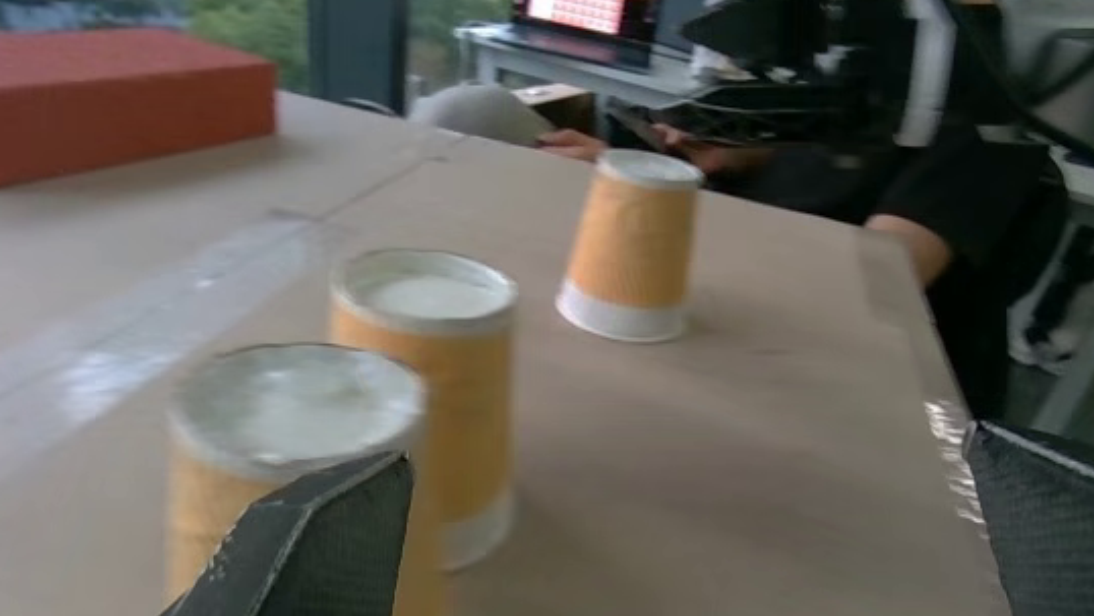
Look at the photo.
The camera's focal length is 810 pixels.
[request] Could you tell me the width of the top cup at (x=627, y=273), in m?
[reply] 0.058 m
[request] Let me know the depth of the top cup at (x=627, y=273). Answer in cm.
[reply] 39.6 cm
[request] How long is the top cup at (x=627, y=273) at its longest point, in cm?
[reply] 9.1 cm
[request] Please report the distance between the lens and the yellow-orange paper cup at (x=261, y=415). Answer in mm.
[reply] 171 mm
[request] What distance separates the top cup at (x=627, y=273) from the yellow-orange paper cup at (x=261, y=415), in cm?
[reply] 25.0 cm
